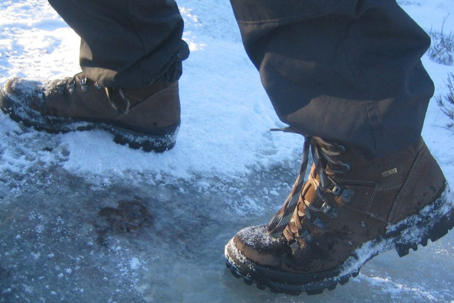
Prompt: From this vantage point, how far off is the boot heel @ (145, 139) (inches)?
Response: about 44.0 inches

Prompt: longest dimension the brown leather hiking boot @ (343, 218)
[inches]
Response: about 11.2 inches

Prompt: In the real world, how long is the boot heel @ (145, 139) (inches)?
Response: about 3.7 inches

